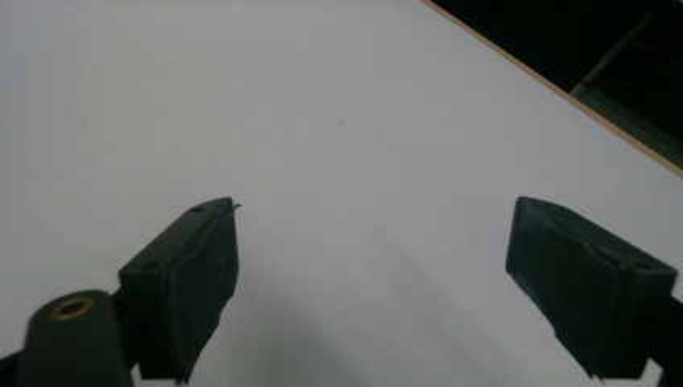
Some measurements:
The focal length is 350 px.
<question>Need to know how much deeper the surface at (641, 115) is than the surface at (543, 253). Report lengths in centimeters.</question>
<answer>134.7 cm.</answer>
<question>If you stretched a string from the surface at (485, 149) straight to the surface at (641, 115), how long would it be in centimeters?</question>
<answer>165.4 cm.</answer>
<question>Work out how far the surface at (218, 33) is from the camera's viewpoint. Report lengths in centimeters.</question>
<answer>24.4 cm.</answer>
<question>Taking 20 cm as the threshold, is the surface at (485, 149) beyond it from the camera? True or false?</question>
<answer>True.</answer>
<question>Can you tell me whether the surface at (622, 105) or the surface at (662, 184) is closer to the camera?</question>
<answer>The surface at (662, 184).</answer>
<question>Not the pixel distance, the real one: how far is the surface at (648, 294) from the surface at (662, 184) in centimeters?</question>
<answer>34.7 cm.</answer>
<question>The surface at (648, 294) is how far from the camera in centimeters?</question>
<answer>6.1 cm.</answer>
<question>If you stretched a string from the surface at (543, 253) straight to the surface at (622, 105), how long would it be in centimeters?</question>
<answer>177.0 cm.</answer>
